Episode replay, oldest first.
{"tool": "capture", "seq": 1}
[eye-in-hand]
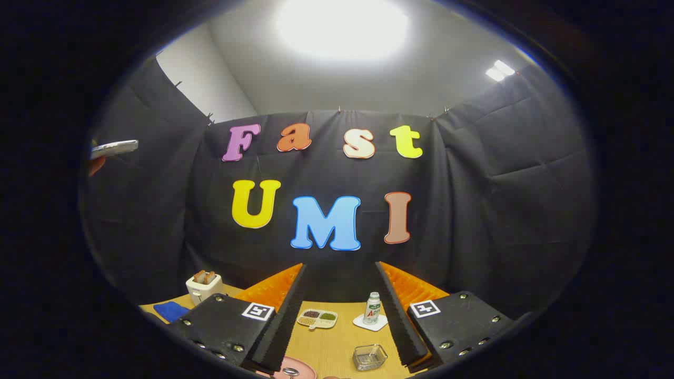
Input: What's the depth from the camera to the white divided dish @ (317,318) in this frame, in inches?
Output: 20.3 inches
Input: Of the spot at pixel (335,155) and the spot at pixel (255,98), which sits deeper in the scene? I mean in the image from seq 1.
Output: The spot at pixel (255,98)
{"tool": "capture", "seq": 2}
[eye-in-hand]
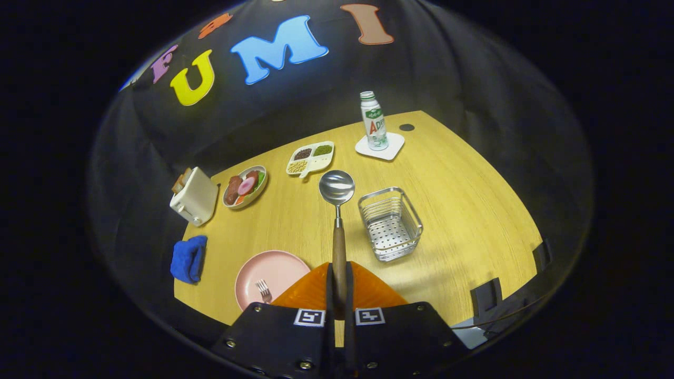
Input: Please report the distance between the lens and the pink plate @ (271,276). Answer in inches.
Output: 11.5 inches
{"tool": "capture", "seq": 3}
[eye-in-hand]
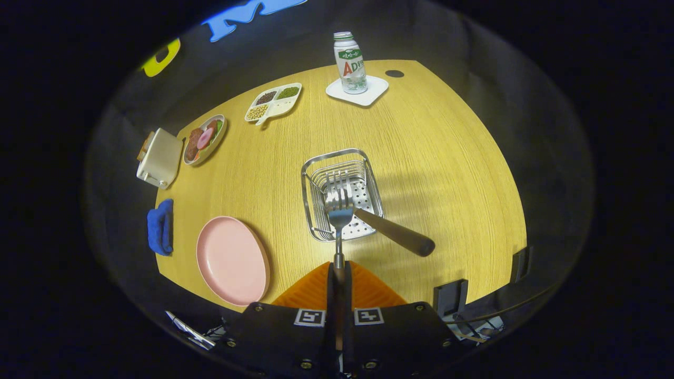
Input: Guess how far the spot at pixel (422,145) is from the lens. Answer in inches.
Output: 10.8 inches
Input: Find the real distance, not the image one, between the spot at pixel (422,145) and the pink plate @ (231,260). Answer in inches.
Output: 17.0 inches
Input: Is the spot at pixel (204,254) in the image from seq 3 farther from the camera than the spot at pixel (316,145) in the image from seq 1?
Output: Nope
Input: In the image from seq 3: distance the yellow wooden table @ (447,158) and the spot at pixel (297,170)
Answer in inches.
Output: 10.8 inches
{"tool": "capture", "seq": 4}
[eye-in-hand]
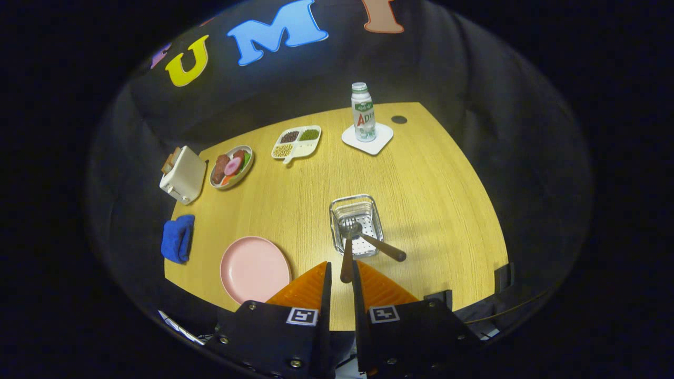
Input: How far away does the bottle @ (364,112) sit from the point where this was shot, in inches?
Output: 15.3 inches
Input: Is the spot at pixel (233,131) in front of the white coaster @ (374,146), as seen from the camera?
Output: Nope
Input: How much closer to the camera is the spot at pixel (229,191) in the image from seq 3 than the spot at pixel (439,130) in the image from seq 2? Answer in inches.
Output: 6.2 inches
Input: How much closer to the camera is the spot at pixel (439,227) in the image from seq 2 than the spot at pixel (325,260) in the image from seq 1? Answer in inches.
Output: 19.5 inches
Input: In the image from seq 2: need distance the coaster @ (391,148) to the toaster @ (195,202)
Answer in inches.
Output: 26.2 inches
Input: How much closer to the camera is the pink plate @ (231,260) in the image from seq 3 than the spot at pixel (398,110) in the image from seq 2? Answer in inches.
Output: 15.0 inches
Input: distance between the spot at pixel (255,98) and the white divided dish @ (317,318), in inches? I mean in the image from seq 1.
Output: 108.6 inches
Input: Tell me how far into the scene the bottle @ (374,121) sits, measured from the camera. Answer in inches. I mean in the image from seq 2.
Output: 16.1 inches
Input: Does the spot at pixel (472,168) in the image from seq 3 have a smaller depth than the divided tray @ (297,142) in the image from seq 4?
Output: Yep
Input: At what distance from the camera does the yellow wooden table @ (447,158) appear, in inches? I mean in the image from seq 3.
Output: 10.2 inches
